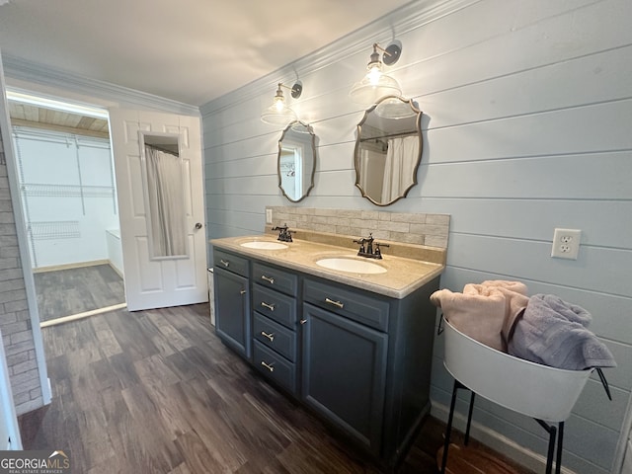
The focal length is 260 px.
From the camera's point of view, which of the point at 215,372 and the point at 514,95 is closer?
the point at 514,95

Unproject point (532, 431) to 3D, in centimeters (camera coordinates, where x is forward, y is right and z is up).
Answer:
(122, 102, -91)

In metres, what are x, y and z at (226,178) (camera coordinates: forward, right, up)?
(2.89, -0.99, 0.65)

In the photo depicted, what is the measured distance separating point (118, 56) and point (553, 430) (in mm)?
3259

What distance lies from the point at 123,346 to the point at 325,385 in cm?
185

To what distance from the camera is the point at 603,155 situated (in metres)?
0.99

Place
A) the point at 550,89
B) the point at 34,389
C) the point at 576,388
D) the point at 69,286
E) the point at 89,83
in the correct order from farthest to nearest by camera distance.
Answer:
the point at 69,286, the point at 89,83, the point at 34,389, the point at 550,89, the point at 576,388

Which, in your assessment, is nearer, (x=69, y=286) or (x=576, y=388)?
(x=576, y=388)

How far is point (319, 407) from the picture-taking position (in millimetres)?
1386

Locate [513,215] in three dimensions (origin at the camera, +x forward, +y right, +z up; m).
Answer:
(1.20, 0.91, 0.10)

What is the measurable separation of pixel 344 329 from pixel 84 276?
4751mm

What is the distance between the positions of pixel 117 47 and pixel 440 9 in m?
2.16

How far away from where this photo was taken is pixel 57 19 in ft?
5.16

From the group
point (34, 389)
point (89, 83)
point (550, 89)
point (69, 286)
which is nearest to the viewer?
point (550, 89)

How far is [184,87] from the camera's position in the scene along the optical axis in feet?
8.43

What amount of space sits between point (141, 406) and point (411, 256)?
6.04ft

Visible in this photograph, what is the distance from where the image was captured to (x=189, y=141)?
2.88 m

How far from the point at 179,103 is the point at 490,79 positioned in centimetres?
308

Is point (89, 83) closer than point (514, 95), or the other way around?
point (514, 95)

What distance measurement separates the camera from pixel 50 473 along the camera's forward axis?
1127 millimetres

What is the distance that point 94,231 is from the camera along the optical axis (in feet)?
15.5

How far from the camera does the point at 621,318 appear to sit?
39.8 inches

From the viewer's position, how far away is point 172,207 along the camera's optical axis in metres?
2.92
